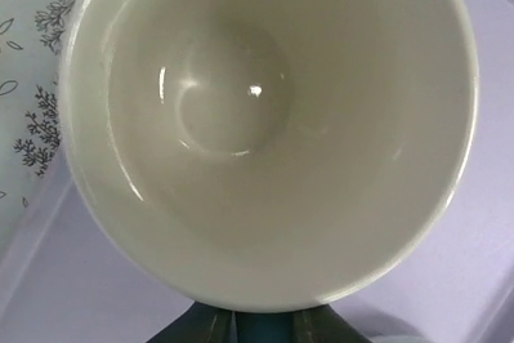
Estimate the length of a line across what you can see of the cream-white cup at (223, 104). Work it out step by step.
Physical span ≈ 8.2 cm
Edges: (59, 104), (475, 104)
Apparent span = 475 − 59 = 416 px
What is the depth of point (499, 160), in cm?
22.8
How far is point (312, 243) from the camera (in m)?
0.12
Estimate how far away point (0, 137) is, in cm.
18.2
